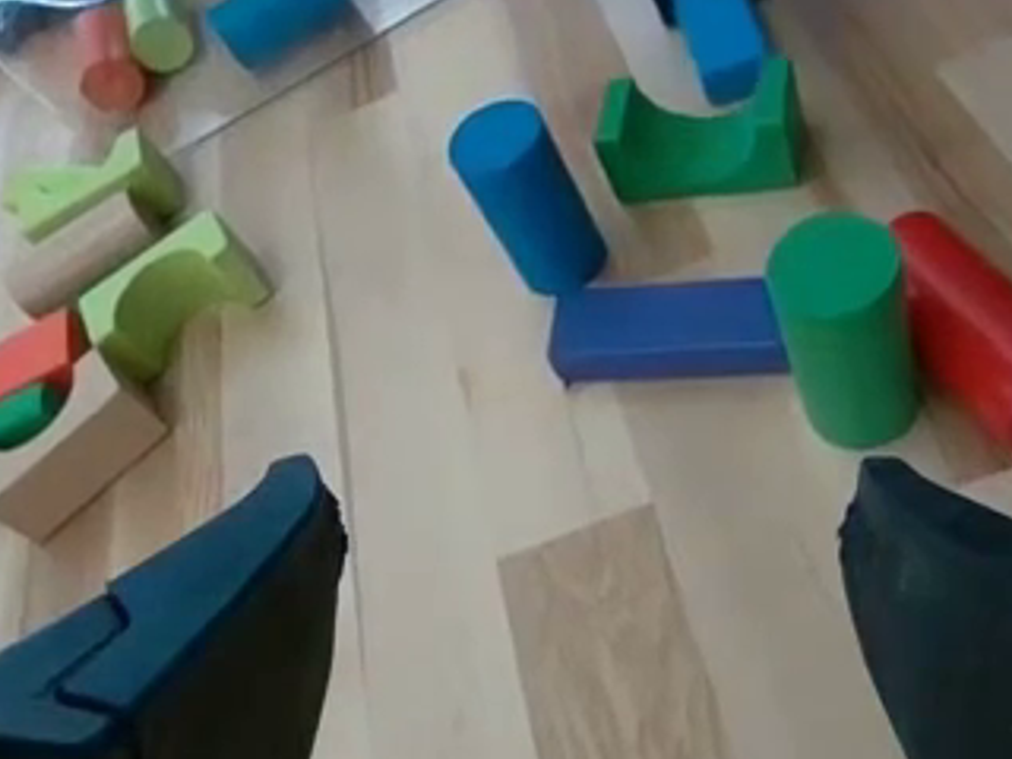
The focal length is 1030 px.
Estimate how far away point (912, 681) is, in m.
0.090
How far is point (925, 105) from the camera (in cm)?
31.9
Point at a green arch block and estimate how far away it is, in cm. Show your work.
Pixel: (668, 153)
Opposite edges: (599, 148), (800, 119)
Size in the image = √((800 − 599)² + (148 − 119)²) = 203 px
Actual size ≈ 6.1 cm
Depth = focal length × actual size / size in the image = 1030 × 6.1 / 203 = 31.0 cm
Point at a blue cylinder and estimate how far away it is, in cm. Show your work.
Pixel: (507, 166)
Opposite edges: (484, 220), (569, 177)
Size in the image = √((569 − 484)² + (220 − 177)²) = 95 px
Actual size ≈ 2.8 cm
Depth = focal length × actual size / size in the image = 1030 × 2.8 / 95 = 30.4 cm
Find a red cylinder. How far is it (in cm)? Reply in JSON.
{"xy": [1007, 358], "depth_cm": 23.3}
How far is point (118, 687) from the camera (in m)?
0.060
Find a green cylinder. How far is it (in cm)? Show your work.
Pixel: (839, 264)
Opposite edges: (785, 345), (905, 315)
Size in the image = √((905 − 785)² + (345 − 315)²) = 124 px
Actual size ≈ 2.6 cm
Depth = focal length × actual size / size in the image = 1030 × 2.6 / 124 = 21.6 cm
